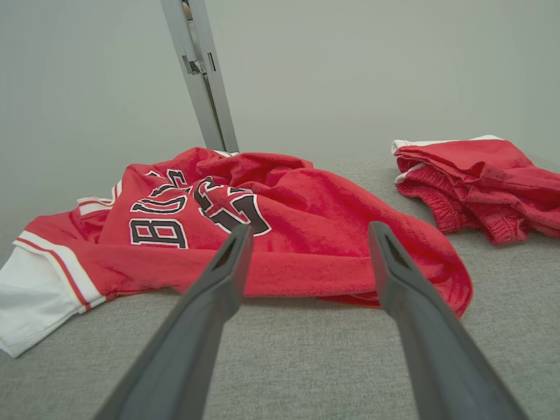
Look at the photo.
[request] Tell me whether point 149,154 is closer to the camera than point 258,329. Write 1 for yes and 0 for no.
[reply] 0
[request] Estimate the distance from the camera to point 338,356. Measure in cm.
[reply] 17.7 cm
[request] Say which is nearer to the lens: point 452,202 or point 181,90.
[reply] Point 452,202
[request] How far off is point 457,263 from point 181,90? Measure in cm.
[reply] 64.4 cm
[request] What is the depth value of point 457,263? Measure in cm.
[reply] 18.0 cm
[request] Find the distance between point 338,356 and point 448,108. Measure in cm.
[reply] 66.4 cm
